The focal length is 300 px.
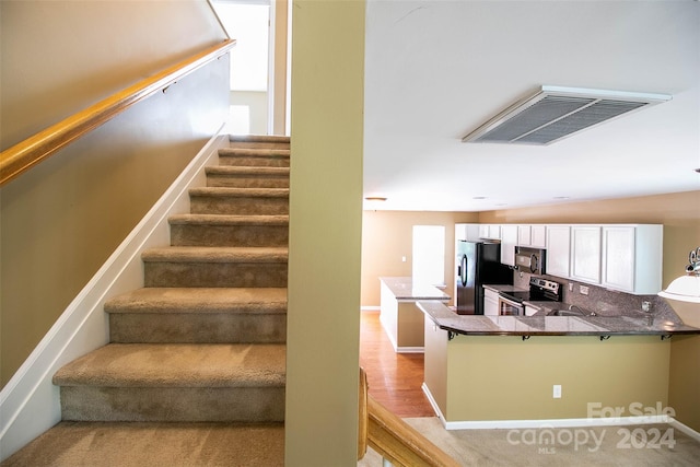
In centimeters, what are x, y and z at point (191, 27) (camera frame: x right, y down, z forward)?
(-108, -140, 203)

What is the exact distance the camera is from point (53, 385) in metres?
0.97

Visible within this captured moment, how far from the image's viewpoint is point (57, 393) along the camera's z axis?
38.5 inches

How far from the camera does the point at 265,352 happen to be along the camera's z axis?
112 centimetres

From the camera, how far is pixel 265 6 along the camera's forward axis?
373cm

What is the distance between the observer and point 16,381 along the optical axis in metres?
0.89

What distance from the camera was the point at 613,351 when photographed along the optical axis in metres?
3.05

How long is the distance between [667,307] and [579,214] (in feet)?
5.20

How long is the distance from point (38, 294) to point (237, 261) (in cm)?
66

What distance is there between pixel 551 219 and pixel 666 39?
4.89m

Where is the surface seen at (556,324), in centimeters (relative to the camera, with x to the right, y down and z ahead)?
(217, 95, 313)

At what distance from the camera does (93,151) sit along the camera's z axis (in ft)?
3.95

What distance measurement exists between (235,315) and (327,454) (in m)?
0.76

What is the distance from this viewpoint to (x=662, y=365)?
309 centimetres

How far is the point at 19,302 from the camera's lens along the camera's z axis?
3.01ft

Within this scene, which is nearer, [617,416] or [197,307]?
[197,307]

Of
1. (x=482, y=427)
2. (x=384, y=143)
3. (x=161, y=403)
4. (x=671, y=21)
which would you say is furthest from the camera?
(x=482, y=427)

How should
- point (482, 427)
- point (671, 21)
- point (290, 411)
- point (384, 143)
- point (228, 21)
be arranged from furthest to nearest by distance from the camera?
point (228, 21) → point (482, 427) → point (384, 143) → point (671, 21) → point (290, 411)

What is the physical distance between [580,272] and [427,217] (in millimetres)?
3865

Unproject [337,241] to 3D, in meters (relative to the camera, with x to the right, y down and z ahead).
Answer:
(-0.02, 0.01, 0.56)

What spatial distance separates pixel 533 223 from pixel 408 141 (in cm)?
478

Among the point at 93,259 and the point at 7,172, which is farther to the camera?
the point at 93,259

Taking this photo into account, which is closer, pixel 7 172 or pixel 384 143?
pixel 7 172
